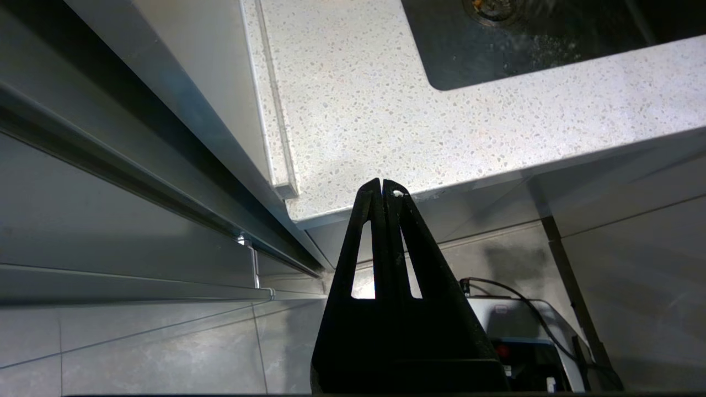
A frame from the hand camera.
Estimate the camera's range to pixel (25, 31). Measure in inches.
~4.6 in
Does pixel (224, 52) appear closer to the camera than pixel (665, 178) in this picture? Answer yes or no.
Yes
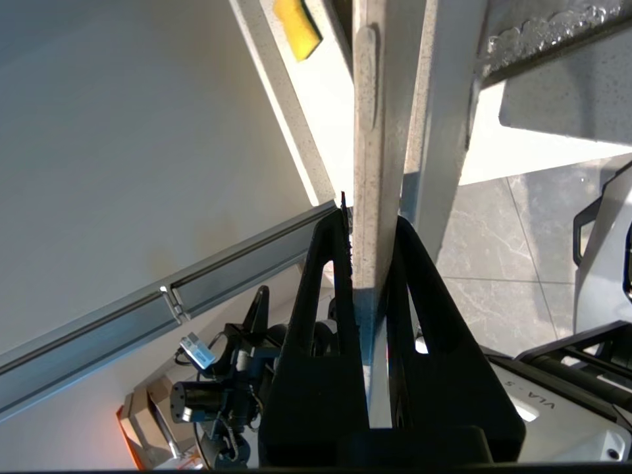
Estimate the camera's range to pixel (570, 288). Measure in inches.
~55.3 in
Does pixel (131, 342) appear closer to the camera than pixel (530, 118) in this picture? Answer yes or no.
No
